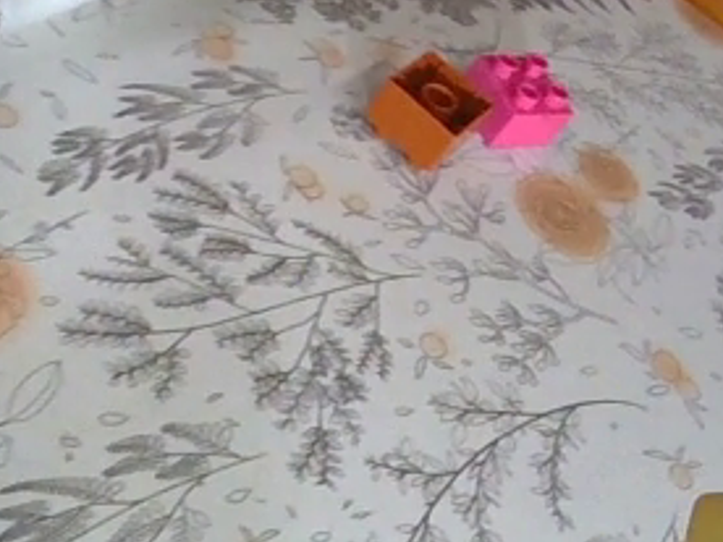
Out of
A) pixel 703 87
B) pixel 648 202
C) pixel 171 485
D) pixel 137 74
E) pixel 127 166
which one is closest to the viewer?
pixel 171 485

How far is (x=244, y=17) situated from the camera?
1.220 ft

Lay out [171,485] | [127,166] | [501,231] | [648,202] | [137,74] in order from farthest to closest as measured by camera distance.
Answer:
[648,202], [501,231], [137,74], [127,166], [171,485]

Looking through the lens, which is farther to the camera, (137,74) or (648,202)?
(648,202)

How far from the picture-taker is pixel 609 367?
35.2 cm

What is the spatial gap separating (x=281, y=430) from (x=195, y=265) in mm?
55

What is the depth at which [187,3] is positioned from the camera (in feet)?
1.187

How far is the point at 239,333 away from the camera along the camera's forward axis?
0.949ft

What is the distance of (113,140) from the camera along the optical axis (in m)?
0.308

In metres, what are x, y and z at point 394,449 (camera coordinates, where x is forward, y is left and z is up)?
(0.292, -0.008, -0.049)

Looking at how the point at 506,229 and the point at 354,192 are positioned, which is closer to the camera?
the point at 354,192

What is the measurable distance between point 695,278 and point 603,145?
0.218 ft

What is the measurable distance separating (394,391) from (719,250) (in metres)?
0.183

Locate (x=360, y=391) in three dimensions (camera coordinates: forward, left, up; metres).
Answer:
(0.298, 0.001, -0.034)

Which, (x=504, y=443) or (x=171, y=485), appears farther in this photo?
(x=504, y=443)

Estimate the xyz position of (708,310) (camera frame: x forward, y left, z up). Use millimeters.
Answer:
(395, -127, -13)

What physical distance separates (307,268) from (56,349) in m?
0.086

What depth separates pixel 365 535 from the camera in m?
0.272

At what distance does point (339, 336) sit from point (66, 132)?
10.3 cm

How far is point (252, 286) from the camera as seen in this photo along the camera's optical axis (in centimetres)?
30.1

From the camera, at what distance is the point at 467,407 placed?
31.4 centimetres

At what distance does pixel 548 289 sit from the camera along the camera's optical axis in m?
0.361

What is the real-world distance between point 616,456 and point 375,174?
0.391 feet
